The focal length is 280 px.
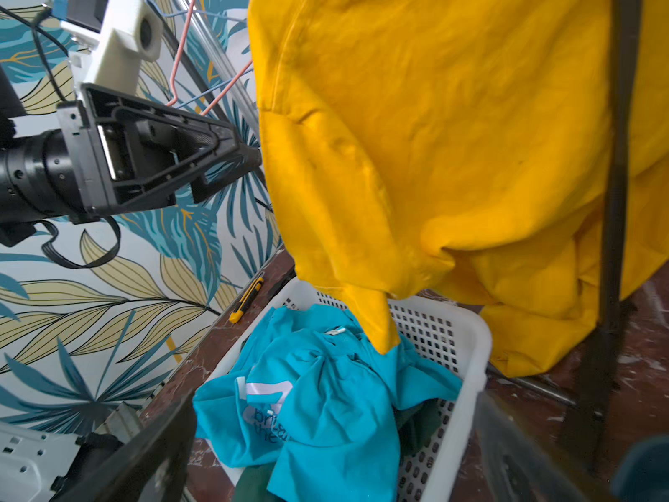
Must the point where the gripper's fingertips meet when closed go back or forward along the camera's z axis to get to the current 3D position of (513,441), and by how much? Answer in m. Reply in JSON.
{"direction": "back", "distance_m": 0.019}

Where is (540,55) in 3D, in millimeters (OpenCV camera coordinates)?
(130, -115, 176)

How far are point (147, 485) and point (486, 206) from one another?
0.24 m

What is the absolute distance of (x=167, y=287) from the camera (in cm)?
74.0

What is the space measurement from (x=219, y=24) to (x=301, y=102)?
0.80m

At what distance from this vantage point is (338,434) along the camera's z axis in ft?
0.89

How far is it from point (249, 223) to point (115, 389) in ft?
1.70

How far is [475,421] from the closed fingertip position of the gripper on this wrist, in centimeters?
4.9

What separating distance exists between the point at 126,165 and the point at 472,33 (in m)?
0.21

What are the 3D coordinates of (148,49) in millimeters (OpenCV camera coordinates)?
(-144, -145, 214)

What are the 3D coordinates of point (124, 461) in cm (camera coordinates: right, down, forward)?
(-5.0, 4.6, 6.7)

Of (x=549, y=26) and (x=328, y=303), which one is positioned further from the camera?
(x=328, y=303)

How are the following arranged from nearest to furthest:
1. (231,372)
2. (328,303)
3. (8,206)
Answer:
(8,206), (231,372), (328,303)

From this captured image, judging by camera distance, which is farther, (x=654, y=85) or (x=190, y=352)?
(x=190, y=352)

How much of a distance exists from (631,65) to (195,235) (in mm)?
841

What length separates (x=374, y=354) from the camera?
0.34 m

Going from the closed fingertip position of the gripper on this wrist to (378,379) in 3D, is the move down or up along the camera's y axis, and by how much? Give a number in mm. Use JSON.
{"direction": "down", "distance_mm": 82}

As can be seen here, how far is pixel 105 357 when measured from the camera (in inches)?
25.65

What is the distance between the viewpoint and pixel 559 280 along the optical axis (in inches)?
12.58

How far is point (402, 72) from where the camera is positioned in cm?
16.8

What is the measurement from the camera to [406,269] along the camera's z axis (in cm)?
21.6

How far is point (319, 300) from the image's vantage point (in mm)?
515

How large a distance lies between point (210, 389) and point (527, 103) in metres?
0.45

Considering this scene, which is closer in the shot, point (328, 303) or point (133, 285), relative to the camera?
point (328, 303)

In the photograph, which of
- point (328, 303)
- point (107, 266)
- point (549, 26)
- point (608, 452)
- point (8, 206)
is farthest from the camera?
point (107, 266)

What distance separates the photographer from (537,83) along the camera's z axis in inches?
7.26

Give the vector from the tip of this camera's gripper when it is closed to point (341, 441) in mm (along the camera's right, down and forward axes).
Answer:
(6, 117, 170)
